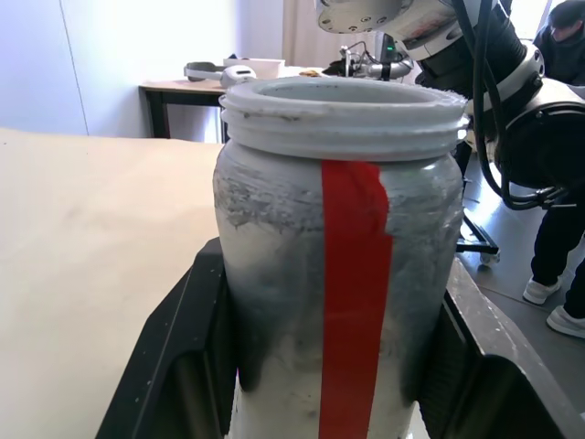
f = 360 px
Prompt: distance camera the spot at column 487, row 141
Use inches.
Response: 10.3 in

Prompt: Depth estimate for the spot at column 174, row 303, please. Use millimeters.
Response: 66 mm

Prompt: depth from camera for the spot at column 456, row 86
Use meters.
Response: 0.248 m

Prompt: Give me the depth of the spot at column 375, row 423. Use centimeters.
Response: 7.1 cm

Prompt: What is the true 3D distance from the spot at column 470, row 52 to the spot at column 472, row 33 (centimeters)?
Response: 1.5 cm

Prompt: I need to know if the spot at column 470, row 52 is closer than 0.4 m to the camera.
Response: yes

